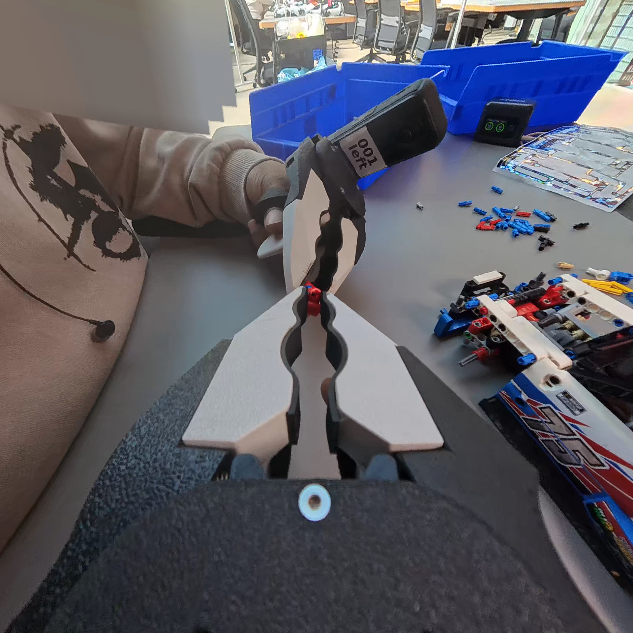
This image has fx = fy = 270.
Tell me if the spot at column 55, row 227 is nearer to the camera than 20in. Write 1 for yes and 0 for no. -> 1
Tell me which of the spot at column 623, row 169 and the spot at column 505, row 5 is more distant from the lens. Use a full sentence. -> As for the spot at column 623, row 169 and the spot at column 505, row 5, the farther away is the spot at column 505, row 5.
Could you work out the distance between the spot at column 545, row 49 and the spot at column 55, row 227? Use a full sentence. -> As the crow flies, the spot at column 545, row 49 to the spot at column 55, row 227 is 37.7in.
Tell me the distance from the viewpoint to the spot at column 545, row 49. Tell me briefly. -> The depth of the spot at column 545, row 49 is 23.1in.
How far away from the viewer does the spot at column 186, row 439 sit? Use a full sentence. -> The camera depth at the spot at column 186, row 439 is 2.5in.
